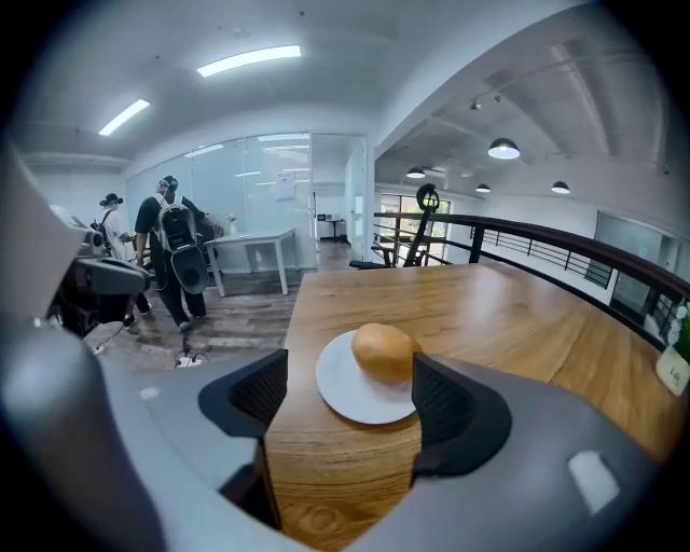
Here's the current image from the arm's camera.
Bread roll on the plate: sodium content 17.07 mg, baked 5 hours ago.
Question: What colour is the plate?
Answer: White

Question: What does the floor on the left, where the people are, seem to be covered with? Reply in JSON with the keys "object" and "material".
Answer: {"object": "floor", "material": "wood or wood-look planks"}

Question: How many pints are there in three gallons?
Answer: There are 24 pints in three gallons.

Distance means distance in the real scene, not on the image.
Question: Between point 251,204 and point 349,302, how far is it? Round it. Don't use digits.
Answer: Two hundred eighty-eight centimetres

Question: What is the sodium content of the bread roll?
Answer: 17.07 mg

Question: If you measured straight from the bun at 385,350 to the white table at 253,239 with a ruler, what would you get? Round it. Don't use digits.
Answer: One hundred ninety centimetres

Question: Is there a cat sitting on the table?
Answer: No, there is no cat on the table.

